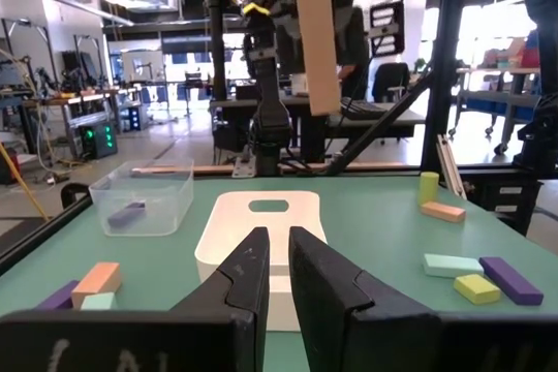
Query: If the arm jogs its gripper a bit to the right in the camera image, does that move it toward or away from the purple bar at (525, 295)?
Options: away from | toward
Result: toward
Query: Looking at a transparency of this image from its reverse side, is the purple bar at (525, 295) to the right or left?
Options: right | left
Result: left
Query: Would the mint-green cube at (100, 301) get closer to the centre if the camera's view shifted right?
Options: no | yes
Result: no
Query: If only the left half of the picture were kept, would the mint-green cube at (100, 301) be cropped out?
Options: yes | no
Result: no
